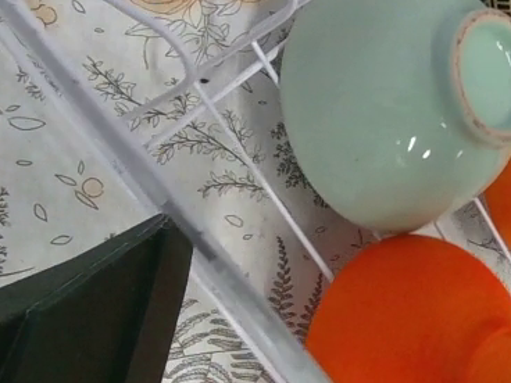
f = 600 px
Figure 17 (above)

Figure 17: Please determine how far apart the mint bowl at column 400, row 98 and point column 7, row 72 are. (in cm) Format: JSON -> {"result_cm": 13.9}
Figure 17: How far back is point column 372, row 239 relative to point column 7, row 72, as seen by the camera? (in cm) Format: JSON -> {"result_cm": 6.8}
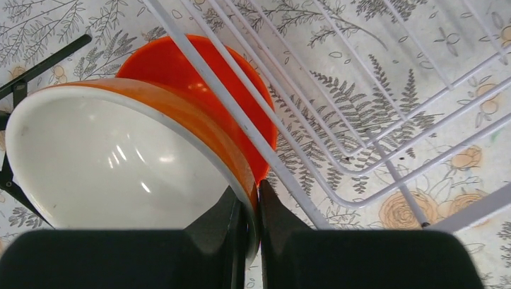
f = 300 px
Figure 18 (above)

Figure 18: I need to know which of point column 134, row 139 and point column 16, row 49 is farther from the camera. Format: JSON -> {"result": "point column 16, row 49"}
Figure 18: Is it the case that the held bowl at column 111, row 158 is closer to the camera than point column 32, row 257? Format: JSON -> {"result": false}
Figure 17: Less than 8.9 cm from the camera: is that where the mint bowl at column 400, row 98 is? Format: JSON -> {"result": false}
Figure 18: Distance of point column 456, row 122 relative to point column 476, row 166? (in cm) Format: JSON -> {"result_cm": 3.4}
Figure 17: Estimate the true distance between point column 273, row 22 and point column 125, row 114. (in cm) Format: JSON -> {"result_cm": 7.6}
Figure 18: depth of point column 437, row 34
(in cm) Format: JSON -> {"result_cm": 19.2}
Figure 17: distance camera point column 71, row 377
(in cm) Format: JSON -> {"result_cm": 10.0}
